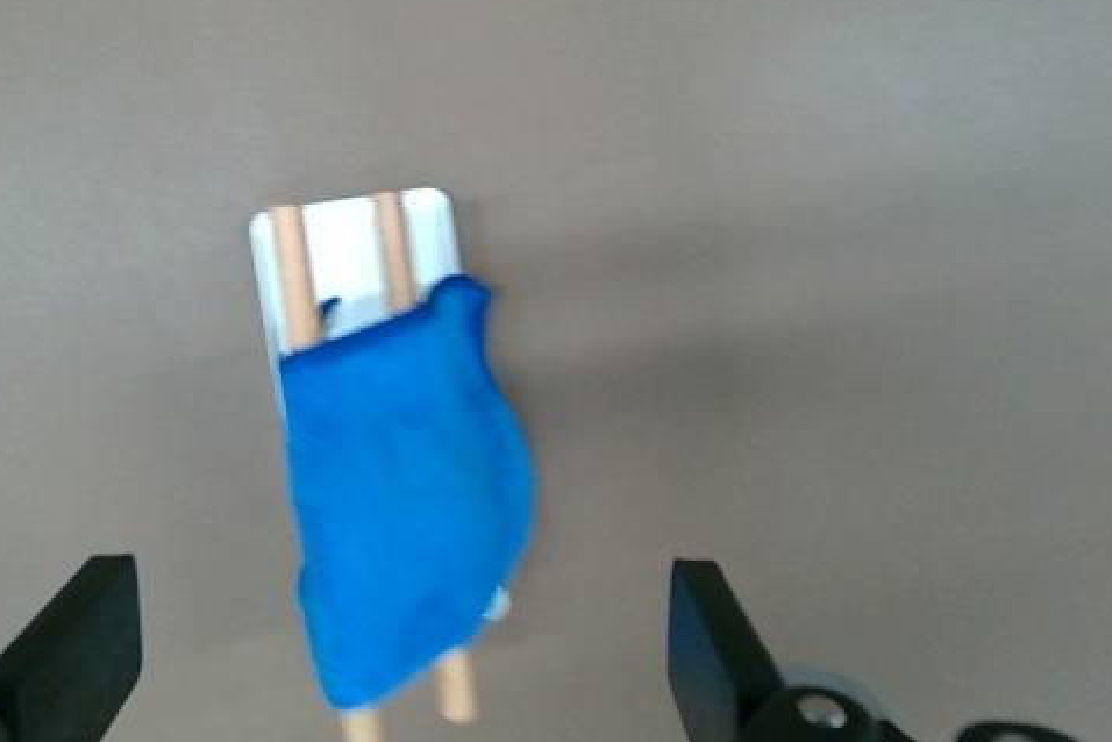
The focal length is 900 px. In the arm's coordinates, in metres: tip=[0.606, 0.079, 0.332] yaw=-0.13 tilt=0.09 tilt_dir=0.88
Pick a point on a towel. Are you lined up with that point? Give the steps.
Towel: pixel (410, 461)
Spot straight below the gripper: (412, 417)
Error right in the picture ≈ -0.002 m
Error up in the picture ≈ -0.018 m
Picture right, in the arm's axes = (cos(yaw), sin(yaw)) = (cos(-0.13), sin(-0.13)) = (0.992, -0.130)
Picture up, in the arm's axes = (-sin(yaw), cos(yaw)) = (0.130, 0.992)
Move = error right · picture right + error up · picture up = -0.002 · (0.992, -0.130) + (-0.018) · (0.130, 0.992) = (-0.004, -0.018) m
New position = tip + move = (0.606, 0.079) + (-0.004, -0.018) = (0.602, 0.061) m
Length of the move = √((-0.004)² + (-0.018)²) = 0.018 m
Lined up (within 0.02 m)? 0.018 < 0.02, so yes
